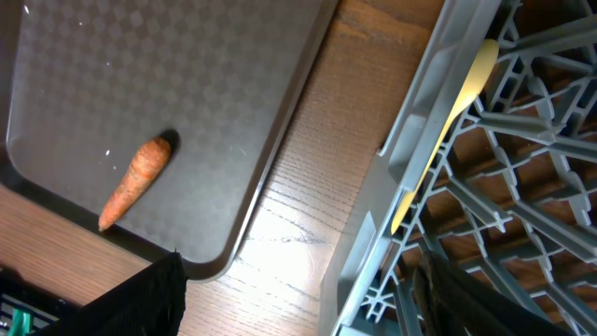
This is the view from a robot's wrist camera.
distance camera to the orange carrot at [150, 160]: 27 centimetres.
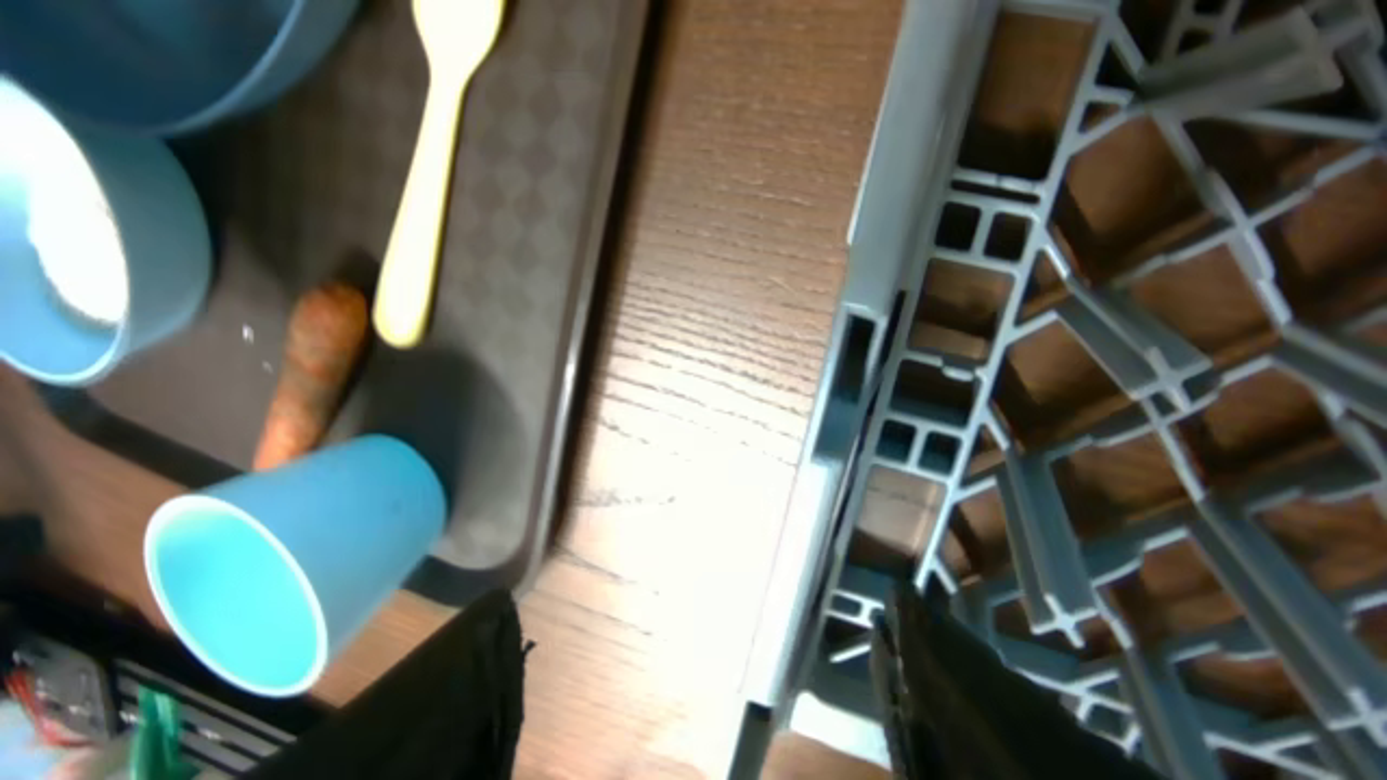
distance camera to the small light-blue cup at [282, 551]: 22 centimetres.
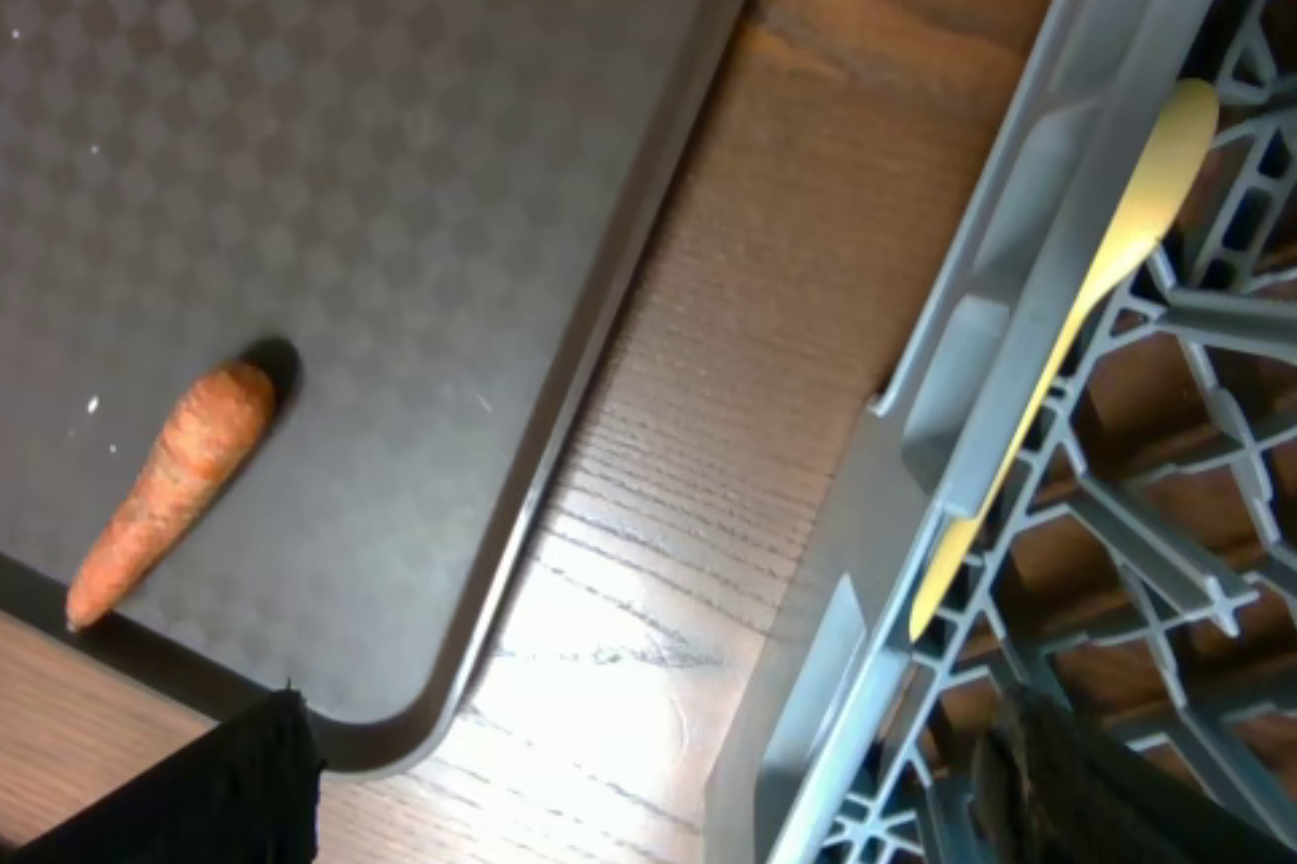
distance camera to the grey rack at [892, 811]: 27 centimetres.
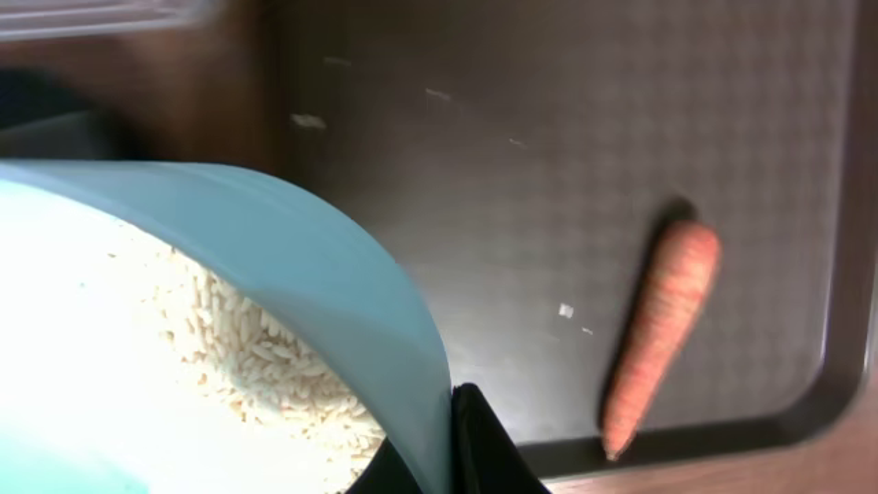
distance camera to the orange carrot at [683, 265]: 20 centimetres.
